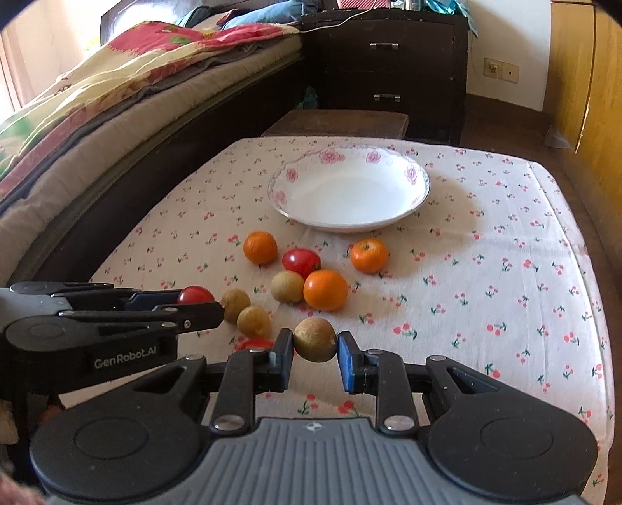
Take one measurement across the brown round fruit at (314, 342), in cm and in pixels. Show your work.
Physical size ≈ 2.2 cm
Edge pixels: (314, 317), (314, 362)
Size in the image = 362 − 317 = 45 px
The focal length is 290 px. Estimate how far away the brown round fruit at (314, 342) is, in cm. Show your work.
Distance = focal length × physical size ÷ size in the image = 290 × 2.2 ÷ 45 = 14.2 cm
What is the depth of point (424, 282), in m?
0.249
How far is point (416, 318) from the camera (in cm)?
22.7
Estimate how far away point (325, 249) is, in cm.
29.5
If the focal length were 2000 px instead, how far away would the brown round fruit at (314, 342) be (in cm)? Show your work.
Distance = focal length × physical size ÷ size in the image = 2000 × 2.2 ÷ 45 = 97.8 cm
